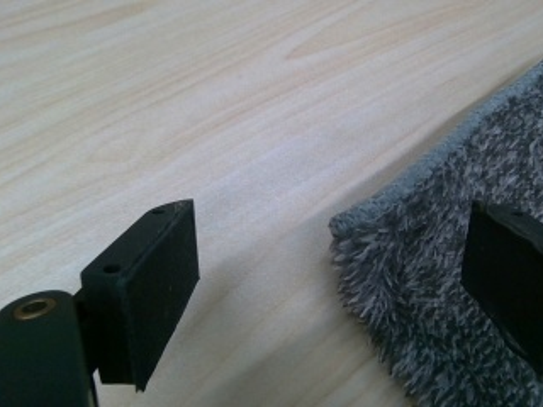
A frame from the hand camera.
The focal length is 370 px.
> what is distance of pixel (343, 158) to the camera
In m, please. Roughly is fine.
roughly 0.13 m
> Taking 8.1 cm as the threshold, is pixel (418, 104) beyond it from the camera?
yes
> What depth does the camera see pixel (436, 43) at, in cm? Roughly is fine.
roughly 16 cm
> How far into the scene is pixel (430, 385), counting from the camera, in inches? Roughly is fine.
roughly 4 in
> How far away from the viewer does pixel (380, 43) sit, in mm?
roughly 157 mm
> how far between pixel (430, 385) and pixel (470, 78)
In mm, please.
roughly 122 mm
